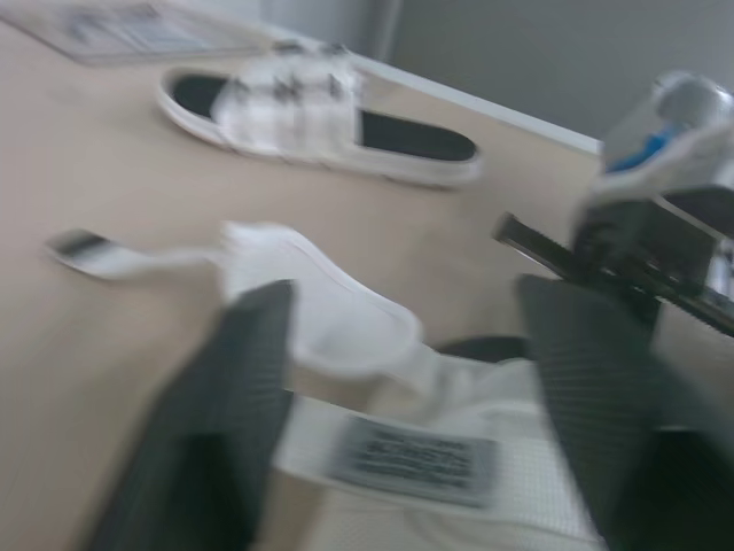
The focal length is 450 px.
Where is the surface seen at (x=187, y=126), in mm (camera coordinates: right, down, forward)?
(-138, -109, 340)

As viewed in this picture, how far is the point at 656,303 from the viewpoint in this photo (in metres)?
0.205

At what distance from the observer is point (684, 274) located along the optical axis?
0.188 metres

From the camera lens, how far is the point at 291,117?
13.18 inches

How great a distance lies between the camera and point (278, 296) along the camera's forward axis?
0.095 m

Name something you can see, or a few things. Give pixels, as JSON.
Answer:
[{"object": "labelled strap", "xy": [412, 458]}]

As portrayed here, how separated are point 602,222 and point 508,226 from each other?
0.043 meters

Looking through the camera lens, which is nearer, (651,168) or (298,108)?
(651,168)

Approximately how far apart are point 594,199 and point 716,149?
0.185 feet

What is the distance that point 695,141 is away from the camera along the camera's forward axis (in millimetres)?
175

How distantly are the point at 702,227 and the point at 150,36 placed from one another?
56.4 cm

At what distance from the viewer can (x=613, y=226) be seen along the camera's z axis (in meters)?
0.204

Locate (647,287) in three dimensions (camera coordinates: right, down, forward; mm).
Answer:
(120, 7, 195)

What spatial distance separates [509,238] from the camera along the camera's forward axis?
0.228 meters

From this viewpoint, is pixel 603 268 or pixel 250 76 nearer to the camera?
pixel 603 268

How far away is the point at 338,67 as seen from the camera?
329 millimetres

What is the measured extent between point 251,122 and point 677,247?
27.8 cm
